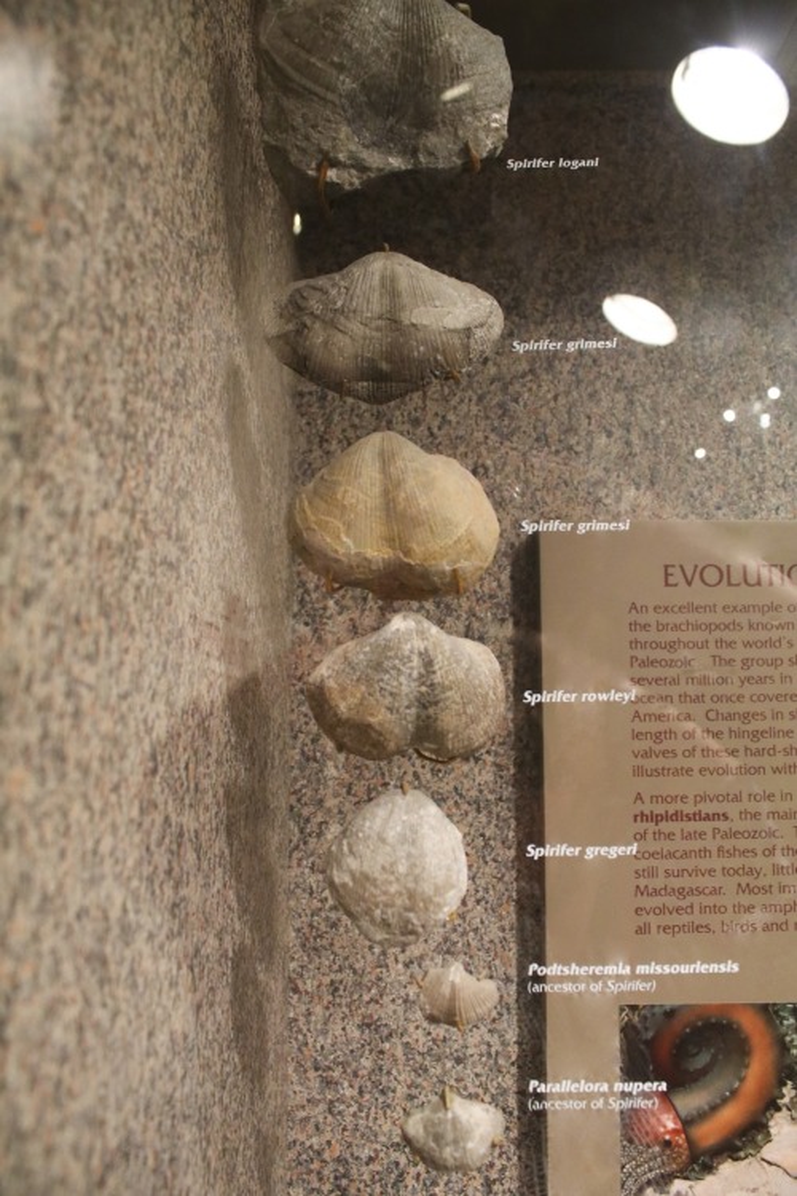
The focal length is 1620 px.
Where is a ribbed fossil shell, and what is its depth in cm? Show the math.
Position in the image: (383, 327)
Endpoints: (271, 332), (502, 321)
Apparent span = sqrt((502 - 271)^2 + (332 - 321)^2) = 231 px
Physical span ≈ 7.7 cm
Depth = focal length * physical span / apparent span = 1620 * 7.7 / 231 = 54.0 cm
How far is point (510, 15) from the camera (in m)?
0.575
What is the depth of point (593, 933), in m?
0.571
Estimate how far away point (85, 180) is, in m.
0.406
